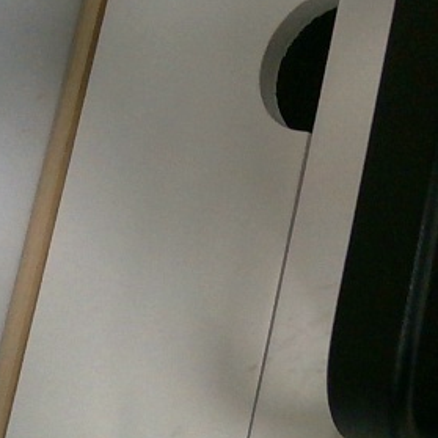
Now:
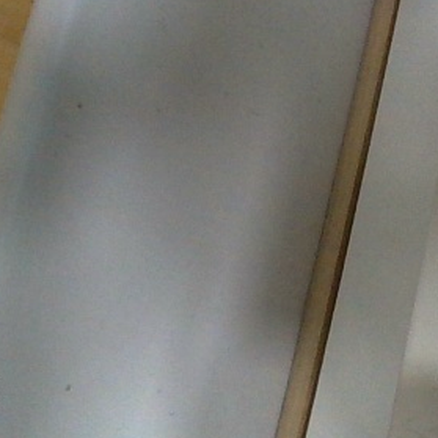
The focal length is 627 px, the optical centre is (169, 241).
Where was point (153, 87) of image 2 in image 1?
out of view
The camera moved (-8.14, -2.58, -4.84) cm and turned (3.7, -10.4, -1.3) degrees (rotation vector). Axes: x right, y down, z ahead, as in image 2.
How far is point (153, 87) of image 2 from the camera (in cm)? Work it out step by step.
Same point in image 1: out of view, so can't triangulate
Depth by eye: about 24.0 cm
